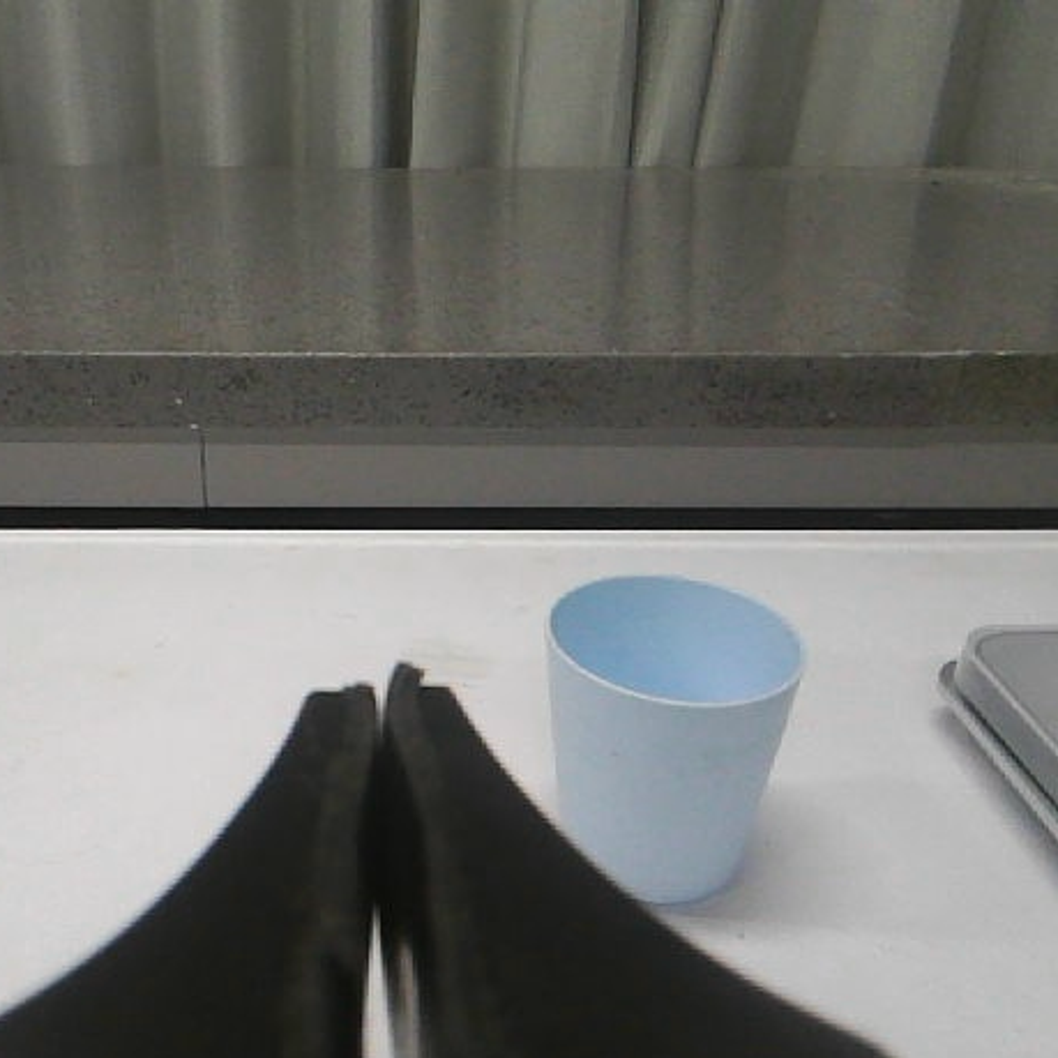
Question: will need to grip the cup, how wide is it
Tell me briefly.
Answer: About 0.066 meters.

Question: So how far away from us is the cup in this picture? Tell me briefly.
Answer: About 0.385 meters from the camera.

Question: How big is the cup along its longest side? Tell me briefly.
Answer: 0.103 meters or so.

